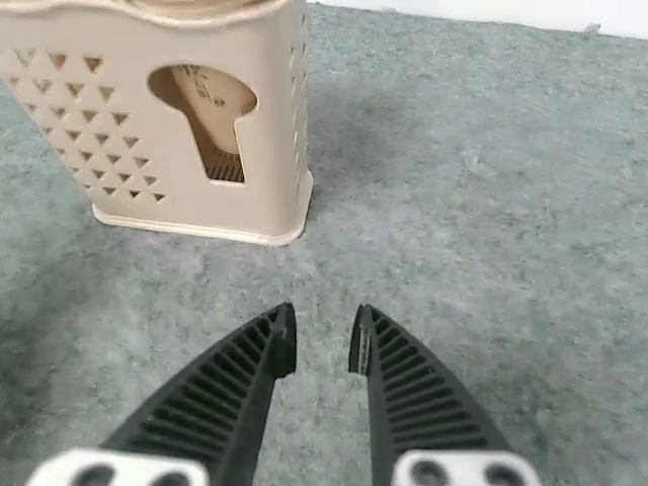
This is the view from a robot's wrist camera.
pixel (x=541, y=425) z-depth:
23.2 cm.
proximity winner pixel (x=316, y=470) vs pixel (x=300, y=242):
Pixel (x=316, y=470).
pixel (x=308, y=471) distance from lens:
22.4 cm.
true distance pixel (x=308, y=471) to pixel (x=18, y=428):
15.1 cm.
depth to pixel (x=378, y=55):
40.8 cm.
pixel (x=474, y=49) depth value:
40.9 cm.
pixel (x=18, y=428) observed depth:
23.6 cm.
